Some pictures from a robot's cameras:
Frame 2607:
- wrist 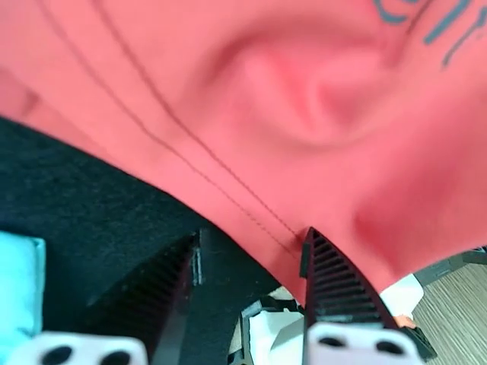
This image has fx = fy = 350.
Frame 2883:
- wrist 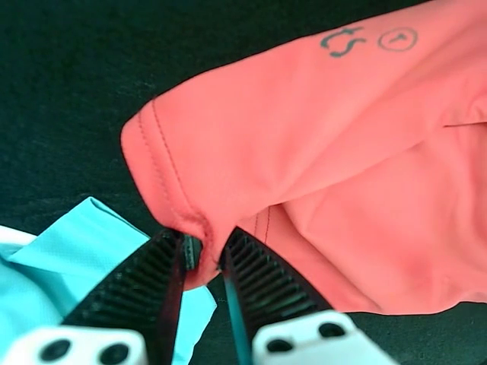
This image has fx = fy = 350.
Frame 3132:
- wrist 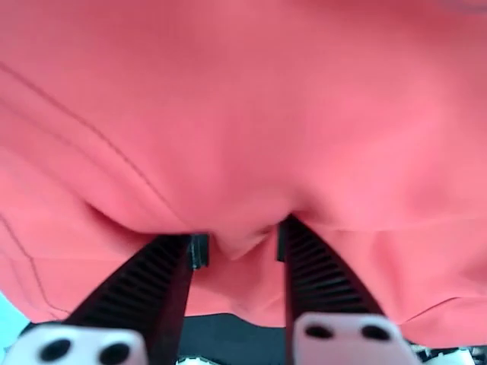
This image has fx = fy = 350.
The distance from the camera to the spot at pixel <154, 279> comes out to 3.8 in.
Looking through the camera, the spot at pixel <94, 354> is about 2.7 in away.
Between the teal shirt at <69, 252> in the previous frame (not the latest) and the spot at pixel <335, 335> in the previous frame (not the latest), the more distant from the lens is the teal shirt at <69, 252> in the previous frame (not the latest).
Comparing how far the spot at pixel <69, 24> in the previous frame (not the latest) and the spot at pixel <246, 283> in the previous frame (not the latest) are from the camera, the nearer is the spot at pixel <246, 283> in the previous frame (not the latest).
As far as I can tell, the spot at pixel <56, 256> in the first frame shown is 5.5 in from the camera.
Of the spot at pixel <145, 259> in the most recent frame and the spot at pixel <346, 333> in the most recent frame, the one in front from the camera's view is the spot at pixel <346, 333> in the most recent frame.
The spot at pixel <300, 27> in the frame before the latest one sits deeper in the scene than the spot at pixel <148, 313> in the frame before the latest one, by 2.3 in.
